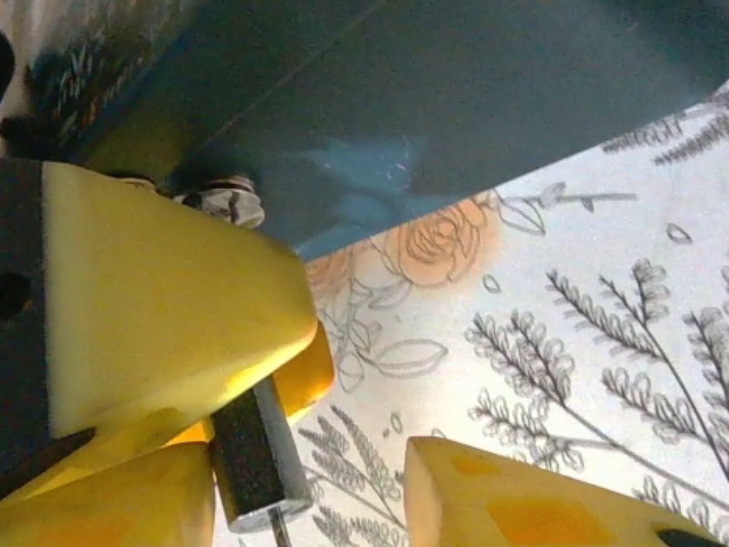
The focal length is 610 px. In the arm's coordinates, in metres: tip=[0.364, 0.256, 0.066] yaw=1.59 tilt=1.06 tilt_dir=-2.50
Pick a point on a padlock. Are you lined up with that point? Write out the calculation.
Padlock: at (256, 465)
Going straight down, the gripper lands at: (309, 469)
Gap right in the image ≈ 0.002 m
Gap up in the image ≈ 0.001 m
Image right, in the arm's axes = (cos(yaw), sin(yaw)) = (cos(1.59), sin(1.59)) = (-0.019, 1.000)
Image up, in the arm's axes = (-sin(yaw), cos(yaw)) = (-1.000, -0.019)
Move = gap right * image right + gap up * image up = 0.002 * (-0.019, 1.000) + 0.001 * (-1.000, -0.019) = (-0.001, 0.002) m
Target = tip + move = (0.364, 0.256) + (-0.001, 0.002) = (0.363, 0.258) m
Distance to move = sqrt((-0.001)^2 + 0.002^2) = 0.002 m
Lined up (within 0.02 m)? 0.002 < 0.02, so yes
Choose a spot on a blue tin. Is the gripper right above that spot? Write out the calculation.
Blue tin: at (422, 36)
Going straight down, the gripper lands at: (309, 469)
Gap right in the image ≈ 0.037 m
Gap up in the image ≈ 0.051 m
Image right, in the arm's axes = (cos(yaw), sin(yaw)) = (cos(1.59), sin(1.59)) = (-0.019, 1.000)
Image up, in the arm's axes = (-sin(yaw), cos(yaw)) = (-1.000, -0.019)
Move = gap right * image right + gap up * image up = 0.037 * (-0.019, 1.000) + 0.051 * (-1.000, -0.019) = (-0.052, 0.036) m
Target = tip + move = (0.364, 0.256) + (-0.052, 0.036) = (0.312, 0.292) m
Distance to move = sqrt((-0.052)^2 + 0.036^2) = 0.063 m
Lined up (within 0.02 m)? 0.063 >= 0.02, so no
